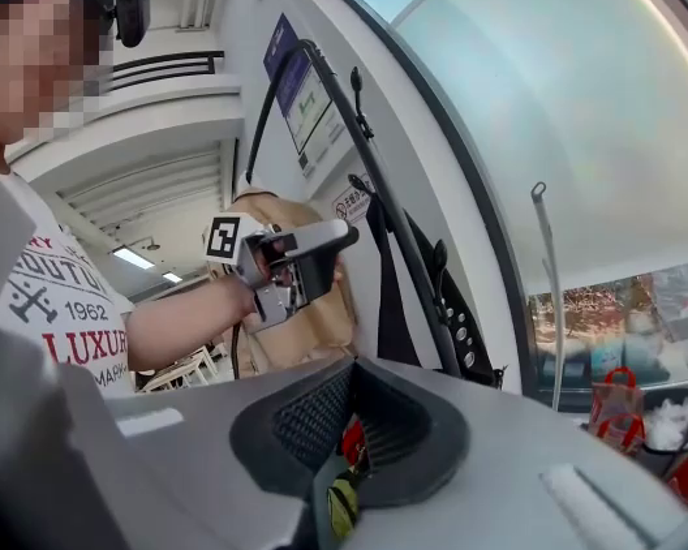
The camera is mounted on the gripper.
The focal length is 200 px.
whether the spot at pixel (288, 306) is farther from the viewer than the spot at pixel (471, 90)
no
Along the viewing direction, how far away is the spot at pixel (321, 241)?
around 231 millimetres
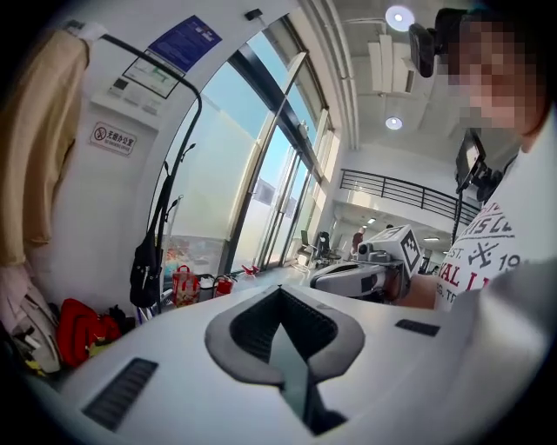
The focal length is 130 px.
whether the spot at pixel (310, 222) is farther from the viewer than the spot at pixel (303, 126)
yes
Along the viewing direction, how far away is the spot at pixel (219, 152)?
around 1155 millimetres
